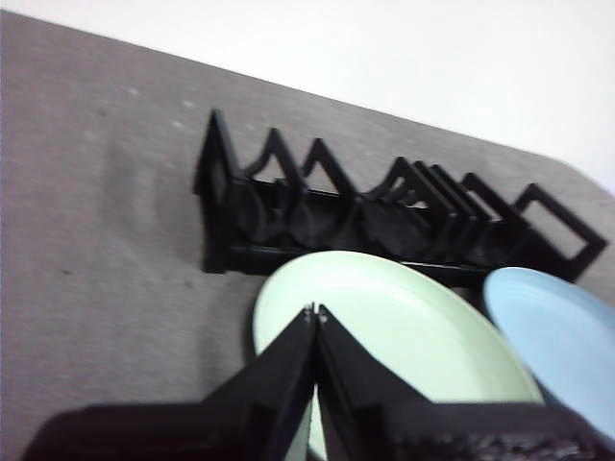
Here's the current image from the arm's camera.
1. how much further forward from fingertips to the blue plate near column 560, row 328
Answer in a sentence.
The blue plate near column 560, row 328 lies ahead of the gripper tips, along the gripper axis, by 26.4 cm.
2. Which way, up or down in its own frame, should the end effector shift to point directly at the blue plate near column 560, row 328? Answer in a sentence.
For pointing at the blue plate near column 560, row 328, the required vertical shift in the tool frame is down.
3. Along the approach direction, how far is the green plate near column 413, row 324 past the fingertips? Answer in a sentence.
Depth-wise, along the approach, the green plate near column 413, row 324 lies in front of the fingers by 19.4 cm.
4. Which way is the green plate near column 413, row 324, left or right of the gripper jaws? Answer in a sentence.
With respect to the fingers, the green plate near column 413, row 324 is located on the right.
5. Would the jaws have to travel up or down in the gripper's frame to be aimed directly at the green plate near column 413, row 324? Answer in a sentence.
In the end effector's frame, the vertical direction toward the green plate near column 413, row 324 is down.
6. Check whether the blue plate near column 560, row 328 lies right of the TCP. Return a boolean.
true
